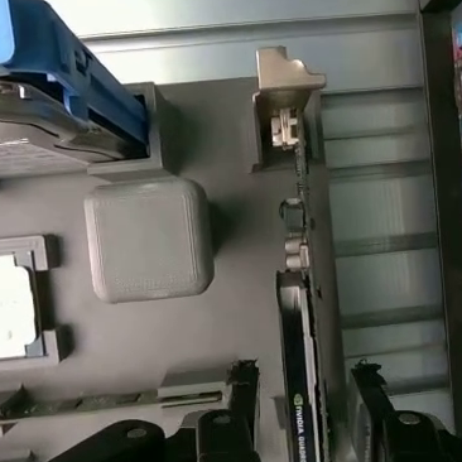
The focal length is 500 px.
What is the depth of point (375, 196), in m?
0.265
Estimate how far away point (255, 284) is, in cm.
26.1
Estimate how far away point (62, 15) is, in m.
0.256
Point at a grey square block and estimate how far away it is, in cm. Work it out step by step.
Position in the image: (147, 239)
Opposite edges: (89, 245), (209, 233)
Size in pixels = sqrt((209 - 89)**2 + (245 - 233)**2) = 121 px
Real size ~ 2.9 cm
Distance = focal length * real size / size in pixels = 500 * 2.9 / 121 = 12.0 cm
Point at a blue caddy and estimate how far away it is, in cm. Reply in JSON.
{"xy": [66, 59], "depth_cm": 11.5}
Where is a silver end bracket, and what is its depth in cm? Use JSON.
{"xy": [287, 116], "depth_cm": 17.9}
